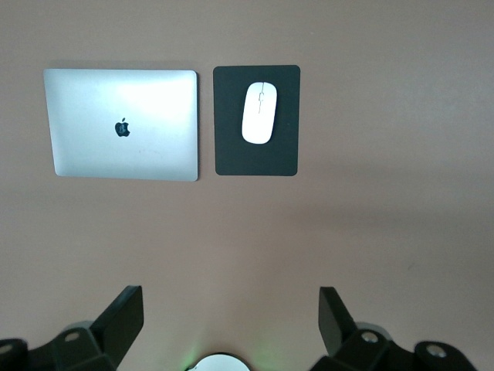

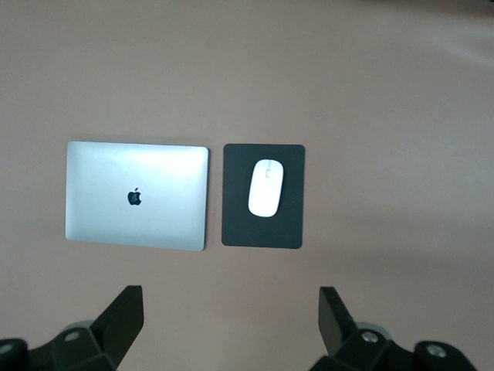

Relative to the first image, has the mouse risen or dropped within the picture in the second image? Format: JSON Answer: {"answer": "dropped"}
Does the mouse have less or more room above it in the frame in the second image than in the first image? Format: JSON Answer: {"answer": "more"}
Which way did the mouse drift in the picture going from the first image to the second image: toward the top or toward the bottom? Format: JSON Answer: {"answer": "toward the bottom"}
